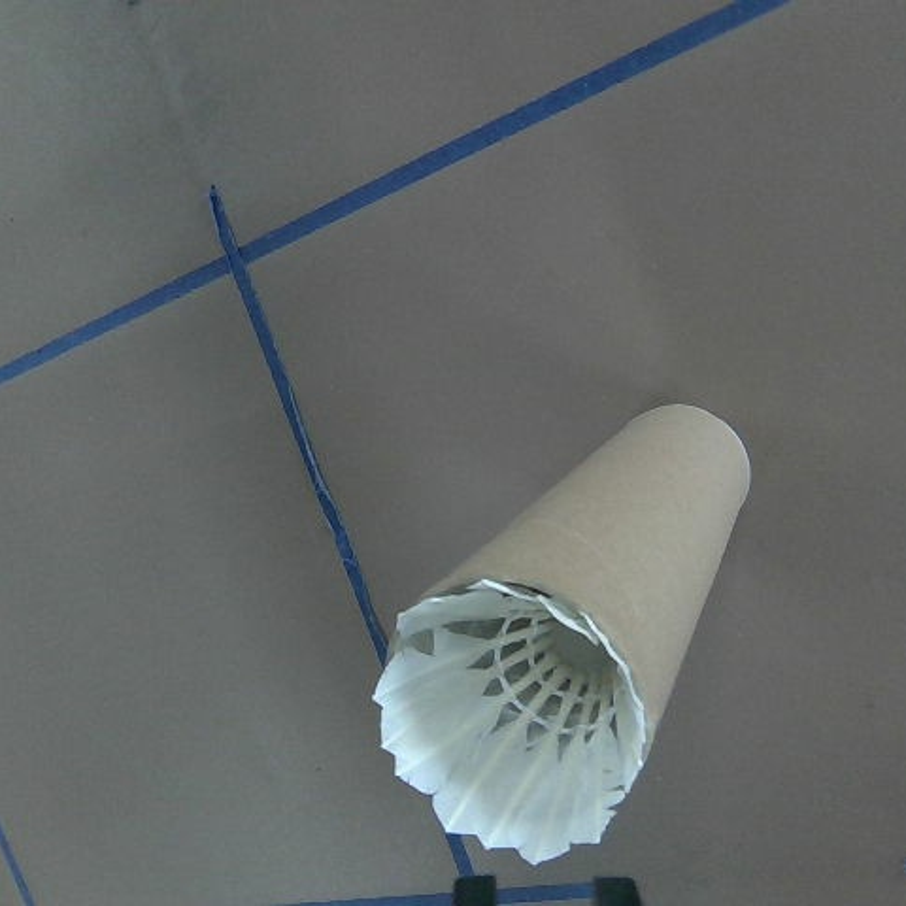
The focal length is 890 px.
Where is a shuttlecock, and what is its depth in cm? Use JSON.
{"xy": [508, 763], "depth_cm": 23.6}
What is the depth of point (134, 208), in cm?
50.1
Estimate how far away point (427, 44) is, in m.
0.41
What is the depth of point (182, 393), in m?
0.52
